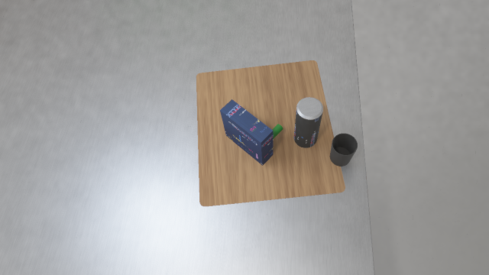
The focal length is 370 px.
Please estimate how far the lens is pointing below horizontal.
~61°
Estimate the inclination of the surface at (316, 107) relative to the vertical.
~89°
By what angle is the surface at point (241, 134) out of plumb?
~0°
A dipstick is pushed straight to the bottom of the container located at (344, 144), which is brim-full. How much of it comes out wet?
~5.6cm
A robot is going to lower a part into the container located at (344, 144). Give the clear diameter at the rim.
~5.0cm
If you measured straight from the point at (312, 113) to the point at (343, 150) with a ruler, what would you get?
~15.0cm
